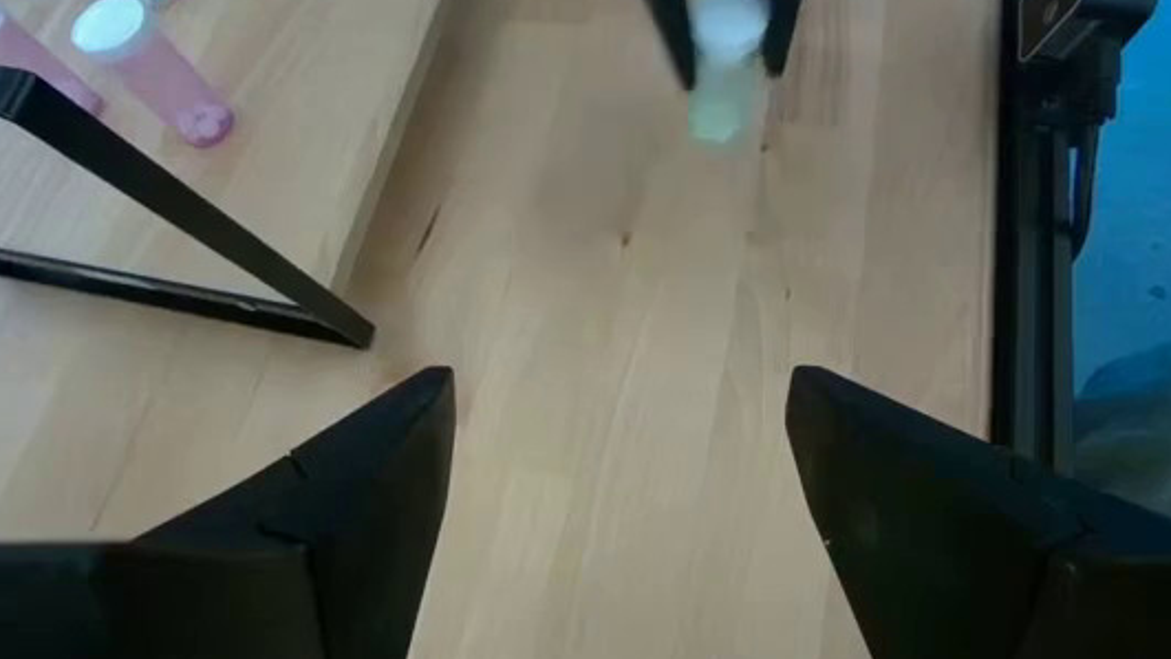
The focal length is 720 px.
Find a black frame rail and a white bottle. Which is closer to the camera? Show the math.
Black frame rail: pixel (1, 91), depth ≈ 14.2 cm
White bottle: pixel (731, 9), depth ≈ 22.4 cm
Compare the depths: 14.2 < 22.4
Answer: black frame rail
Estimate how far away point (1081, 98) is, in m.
0.272
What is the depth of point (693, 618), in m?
0.247
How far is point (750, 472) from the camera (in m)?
0.263
